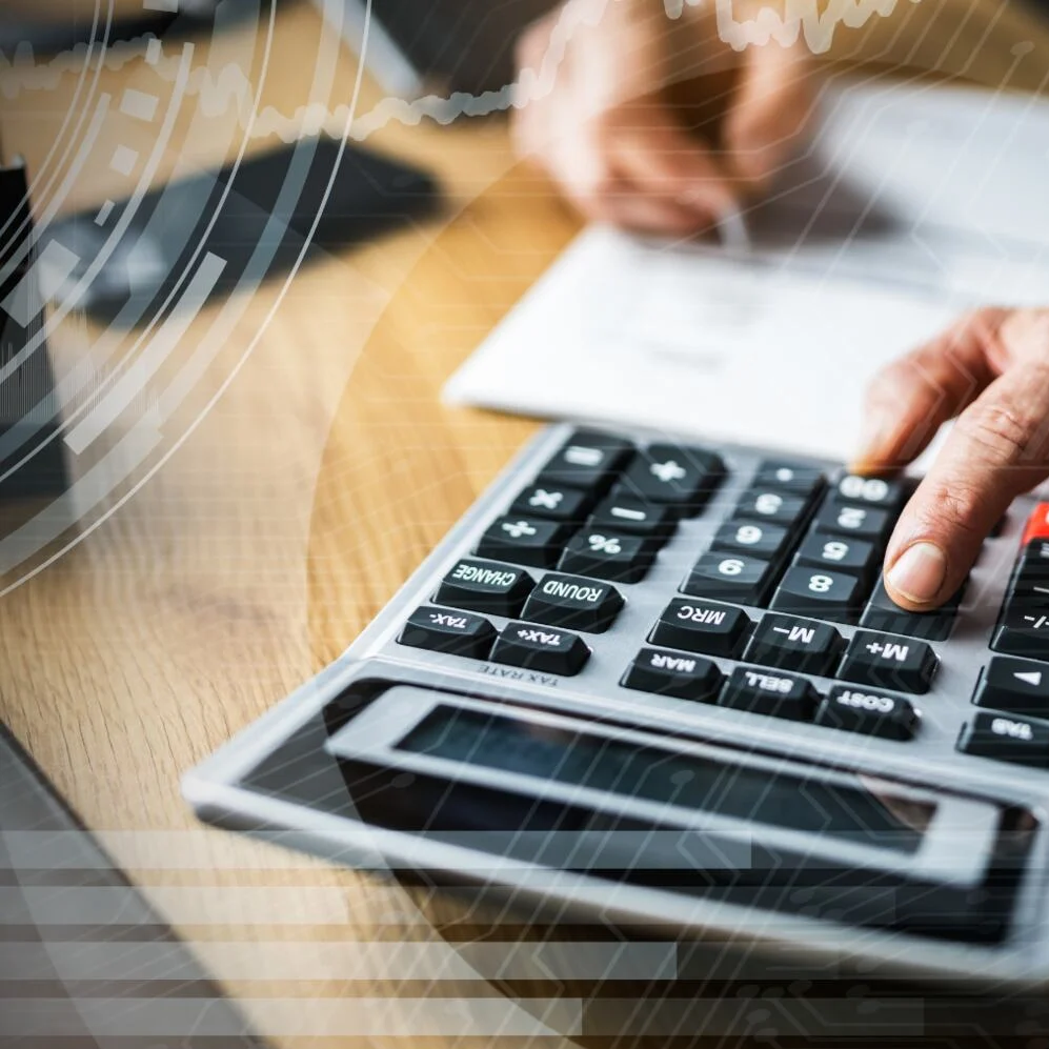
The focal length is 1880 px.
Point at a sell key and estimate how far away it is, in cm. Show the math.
Position in the image: (769, 692)
Endpoints: (725, 686), (819, 702)
Span in pixels = sqrt((819 - 725)**2 + (702 - 686)**2) = 95 px
Actual span ~ 1.7 cm
Distance = focal length * actual span / span in pixels = 1880 * 1.7 / 95 = 33.6 cm
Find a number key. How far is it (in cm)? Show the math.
Position in the image: (819, 593)
Endpoints: (777, 590), (860, 597)
Span in pixels = sqrt((860 - 777)**2 + (597 - 590)**2) = 83 px
Actual span ~ 1.6 cm
Distance = focal length * actual span / span in pixels = 1880 * 1.6 / 83 = 36.2 cm
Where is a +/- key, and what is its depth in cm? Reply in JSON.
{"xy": [1035, 631], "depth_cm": 35.1}
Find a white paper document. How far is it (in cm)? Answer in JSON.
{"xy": [856, 264], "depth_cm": 54.7}
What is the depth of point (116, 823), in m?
0.341
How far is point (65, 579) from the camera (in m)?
0.402
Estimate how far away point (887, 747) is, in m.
0.327
